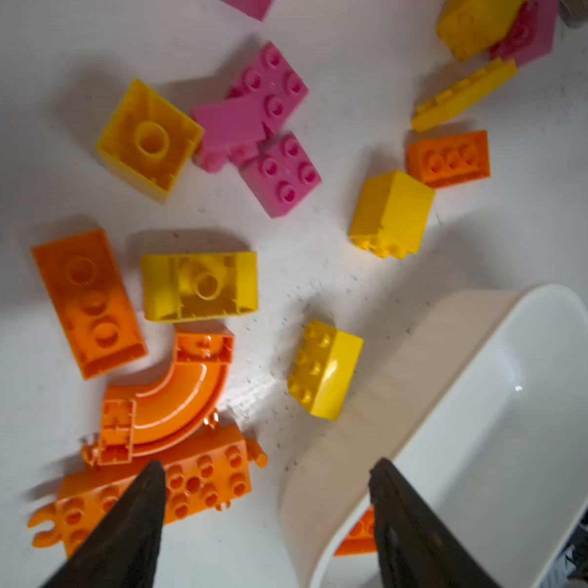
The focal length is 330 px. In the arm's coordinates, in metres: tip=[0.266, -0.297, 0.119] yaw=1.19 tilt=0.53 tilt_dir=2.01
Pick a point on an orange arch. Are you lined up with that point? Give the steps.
Orange arch: at (175, 392)
Going straight down, the gripper lands at: (199, 370)
Offset right in the picture ≈ -0.013 m
Offset up in the picture ≈ -0.011 m
Picture right, in the arm's axes = (cos(yaw), sin(yaw)) = (cos(1.19), sin(1.19)) = (0.372, 0.928)
Picture up, in the arm's axes = (-sin(yaw), cos(yaw)) = (-0.928, 0.372)
Move = offset right * picture right + offset up * picture up = -0.013 * (0.372, 0.928) + (-0.011) * (-0.928, 0.372) = (0.005, -0.016) m
New position = tip + move = (0.266, -0.297) + (0.005, -0.016) = (0.271, -0.313) m
Length of the move = sqrt(0.005^2 + (-0.016)^2) = 0.017 m
Lined up (within 0.02 m)? 0.017 < 0.02, so yes
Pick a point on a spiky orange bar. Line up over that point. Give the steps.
Spiky orange bar: at (206, 473)
Going straight down, the gripper lands at: (199, 370)
Offset right in the picture ≈ 0.002 m
Offset up in the picture ≈ -0.052 m
Picture right, in the arm's axes = (cos(yaw), sin(yaw)) = (cos(1.19), sin(1.19)) = (0.372, 0.928)
Picture up, in the arm's axes = (-sin(yaw), cos(yaw)) = (-0.928, 0.372)
Move = offset right * picture right + offset up * picture up = 0.002 * (0.372, 0.928) + (-0.052) * (-0.928, 0.372) = (0.049, -0.017) m
New position = tip + move = (0.266, -0.297) + (0.049, -0.017) = (0.315, -0.314) m
Length of the move = sqrt(0.049^2 + (-0.017)^2) = 0.052 m
Lined up before moving (within 0.02 m)? 0.052 >= 0.02, so no
